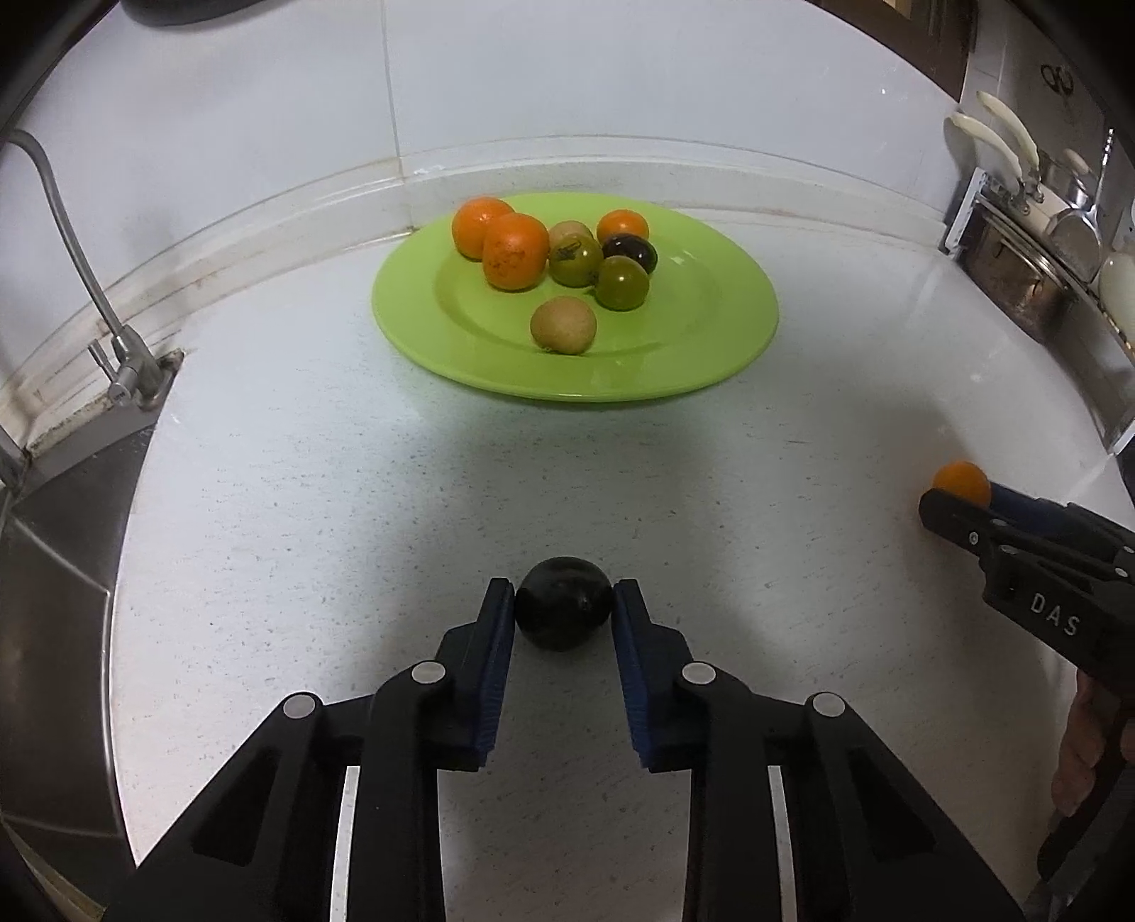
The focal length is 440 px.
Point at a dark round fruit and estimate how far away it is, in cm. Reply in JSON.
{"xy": [565, 596], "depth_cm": 11.1}
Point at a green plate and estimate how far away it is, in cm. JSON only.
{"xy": [707, 318], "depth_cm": 20.1}
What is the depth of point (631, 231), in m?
0.223
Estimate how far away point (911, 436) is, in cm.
17.7
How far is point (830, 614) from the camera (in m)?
0.128
